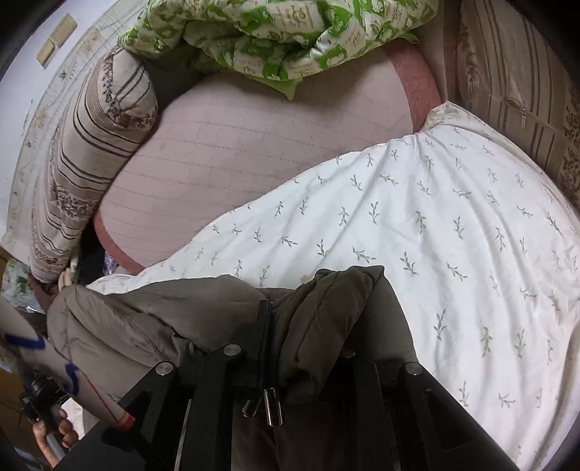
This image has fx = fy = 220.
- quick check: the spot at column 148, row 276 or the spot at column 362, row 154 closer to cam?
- The spot at column 362, row 154 is the nearer one.
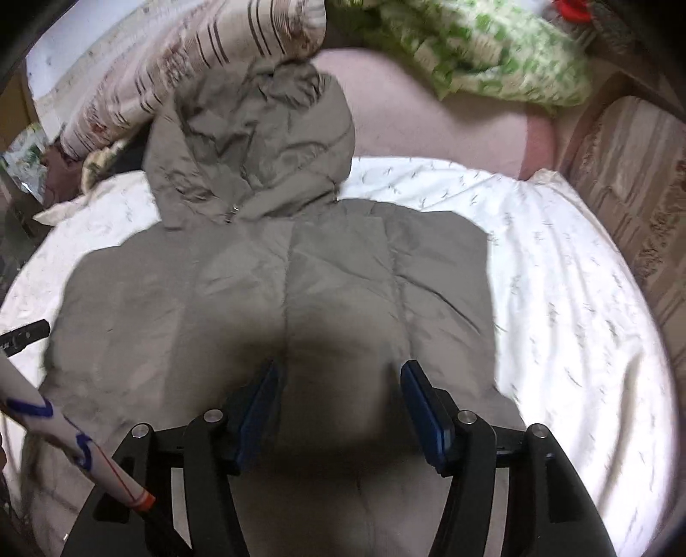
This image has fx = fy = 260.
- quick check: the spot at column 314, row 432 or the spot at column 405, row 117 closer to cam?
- The spot at column 314, row 432 is the nearer one.
